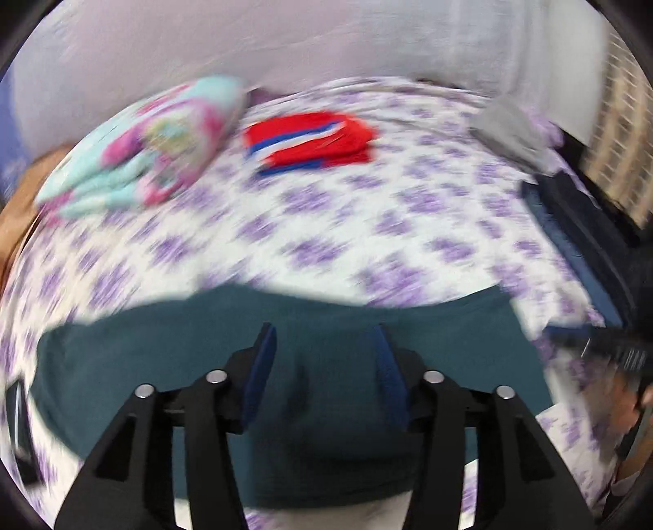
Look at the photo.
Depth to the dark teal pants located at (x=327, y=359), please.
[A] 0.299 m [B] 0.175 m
B
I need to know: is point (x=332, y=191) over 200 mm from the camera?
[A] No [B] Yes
B
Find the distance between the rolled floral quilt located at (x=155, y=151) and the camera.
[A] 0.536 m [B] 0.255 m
B
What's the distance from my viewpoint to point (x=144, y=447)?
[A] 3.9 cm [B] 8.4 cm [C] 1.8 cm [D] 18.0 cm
A
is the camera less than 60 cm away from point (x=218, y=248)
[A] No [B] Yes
B
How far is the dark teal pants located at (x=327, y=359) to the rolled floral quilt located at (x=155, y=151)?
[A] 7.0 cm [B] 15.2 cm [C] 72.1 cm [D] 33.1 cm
D
